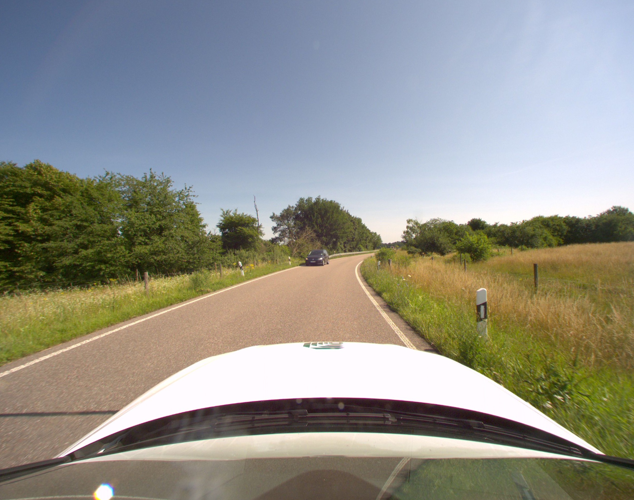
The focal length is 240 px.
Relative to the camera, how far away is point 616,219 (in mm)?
56433

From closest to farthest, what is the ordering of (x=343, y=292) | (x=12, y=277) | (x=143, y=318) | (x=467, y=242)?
(x=143, y=318) → (x=343, y=292) → (x=12, y=277) → (x=467, y=242)

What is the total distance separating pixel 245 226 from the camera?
2968 cm

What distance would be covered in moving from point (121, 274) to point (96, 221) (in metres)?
4.47

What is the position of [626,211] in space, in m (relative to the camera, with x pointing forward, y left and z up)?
(64.03, -82.44, 10.25)

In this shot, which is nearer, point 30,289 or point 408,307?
point 408,307

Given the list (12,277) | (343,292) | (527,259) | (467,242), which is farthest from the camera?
(467,242)

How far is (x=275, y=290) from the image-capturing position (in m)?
9.11

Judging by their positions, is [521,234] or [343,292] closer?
[343,292]

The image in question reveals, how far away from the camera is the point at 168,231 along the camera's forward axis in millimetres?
20649

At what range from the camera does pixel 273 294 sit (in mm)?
8475

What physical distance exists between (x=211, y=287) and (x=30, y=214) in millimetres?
17361

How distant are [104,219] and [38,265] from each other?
5744 mm

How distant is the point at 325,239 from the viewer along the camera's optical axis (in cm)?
4723

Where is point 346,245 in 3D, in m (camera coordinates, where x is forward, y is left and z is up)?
(60.81, -7.39, 1.22)

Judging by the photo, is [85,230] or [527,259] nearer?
[85,230]

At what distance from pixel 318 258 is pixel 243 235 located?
33.7 ft

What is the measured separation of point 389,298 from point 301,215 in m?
46.3

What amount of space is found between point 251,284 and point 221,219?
21.2 meters

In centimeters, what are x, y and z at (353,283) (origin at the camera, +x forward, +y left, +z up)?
(1108, -168, -148)

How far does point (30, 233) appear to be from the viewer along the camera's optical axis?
1666 cm

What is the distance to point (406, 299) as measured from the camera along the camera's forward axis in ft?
20.0

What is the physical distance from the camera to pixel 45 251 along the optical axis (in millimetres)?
17348
